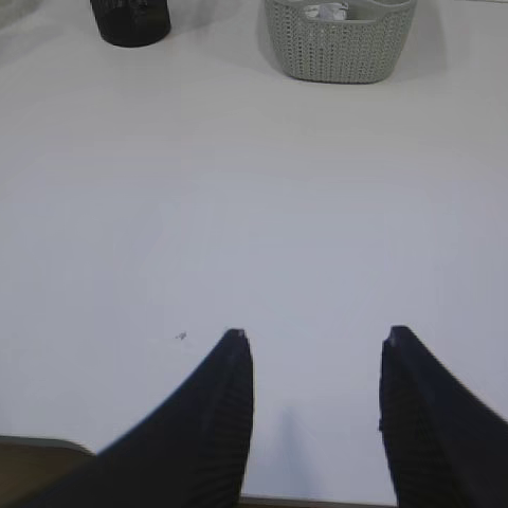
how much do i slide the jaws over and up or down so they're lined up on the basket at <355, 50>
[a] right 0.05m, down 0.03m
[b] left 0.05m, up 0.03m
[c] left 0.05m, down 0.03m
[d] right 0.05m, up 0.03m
[d] right 0.05m, up 0.03m
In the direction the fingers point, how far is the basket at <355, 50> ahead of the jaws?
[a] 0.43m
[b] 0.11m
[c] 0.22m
[a] 0.43m
